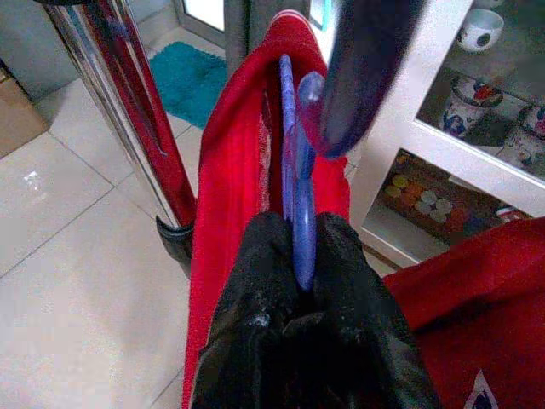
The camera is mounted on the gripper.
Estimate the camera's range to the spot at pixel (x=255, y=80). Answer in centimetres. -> 14.7
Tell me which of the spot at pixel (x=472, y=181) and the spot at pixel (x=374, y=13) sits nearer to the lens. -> spot at pixel (x=374, y=13)
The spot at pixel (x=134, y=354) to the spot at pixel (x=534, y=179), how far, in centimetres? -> 89.2
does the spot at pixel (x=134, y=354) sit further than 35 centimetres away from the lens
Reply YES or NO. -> YES.
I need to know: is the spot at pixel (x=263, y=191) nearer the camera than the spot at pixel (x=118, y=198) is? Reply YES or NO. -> YES.
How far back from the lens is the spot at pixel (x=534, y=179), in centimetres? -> 51.4
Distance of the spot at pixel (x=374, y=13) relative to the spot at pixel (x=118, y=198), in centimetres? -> 109.4
